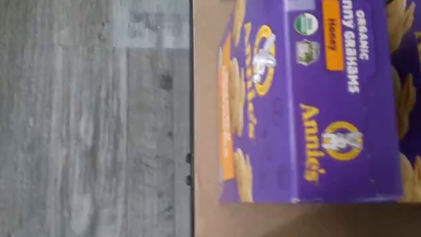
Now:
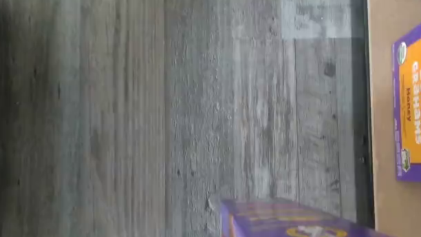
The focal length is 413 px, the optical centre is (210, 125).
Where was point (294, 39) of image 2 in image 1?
[127, 48]
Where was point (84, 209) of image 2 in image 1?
out of view
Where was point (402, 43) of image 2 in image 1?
[220, 48]
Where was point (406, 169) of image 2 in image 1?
[223, 189]
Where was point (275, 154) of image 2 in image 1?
[100, 178]
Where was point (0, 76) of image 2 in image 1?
out of view
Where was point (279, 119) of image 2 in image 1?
[106, 137]
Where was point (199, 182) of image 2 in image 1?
[1, 214]
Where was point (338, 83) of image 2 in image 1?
[175, 97]
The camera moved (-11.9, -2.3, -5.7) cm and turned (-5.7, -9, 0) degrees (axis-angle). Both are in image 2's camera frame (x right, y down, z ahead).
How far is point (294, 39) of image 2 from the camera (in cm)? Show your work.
Same point in image 1: (127, 48)
Lens distortion: small
With the camera's turn undone = (127, 48) rotated by (5.7, 9, 0) degrees = (192, 6)
Shift in x = 192 - 294 = -102 px
Pixels from centre = 192 - 210 = -18 px
Depth = (focal length · move right - pixels from centre · move ahead) / shift = (413 · (-11.9) - (-18) · (-5.7)) / (-102) = (-4914.7 - 102.6) / (-102) = -5017.3 / (-102) = 49.2 cm
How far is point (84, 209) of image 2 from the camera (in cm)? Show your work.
Same point in image 1: out of view, so can't triangulate
Estimated depth ≈ 48.5 cm
